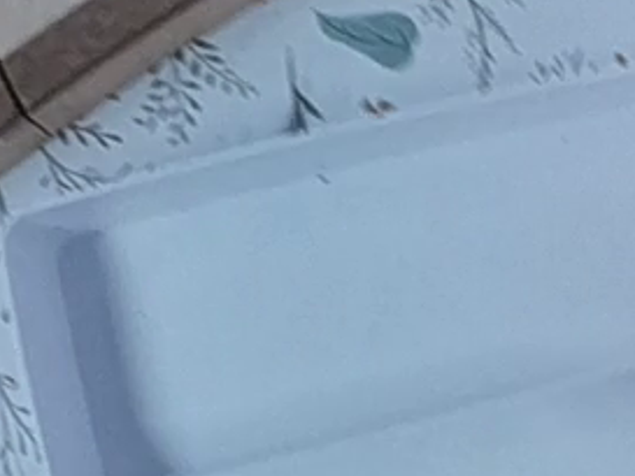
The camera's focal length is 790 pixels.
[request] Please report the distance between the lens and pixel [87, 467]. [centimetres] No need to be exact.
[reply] 22 cm
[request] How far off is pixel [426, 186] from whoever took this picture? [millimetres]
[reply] 238 mm
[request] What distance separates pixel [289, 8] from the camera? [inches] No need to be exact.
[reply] 10 in
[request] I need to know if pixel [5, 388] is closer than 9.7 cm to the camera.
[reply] nope
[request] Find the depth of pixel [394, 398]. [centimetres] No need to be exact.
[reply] 23 cm
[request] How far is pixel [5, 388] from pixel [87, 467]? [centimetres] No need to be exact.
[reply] 4 cm
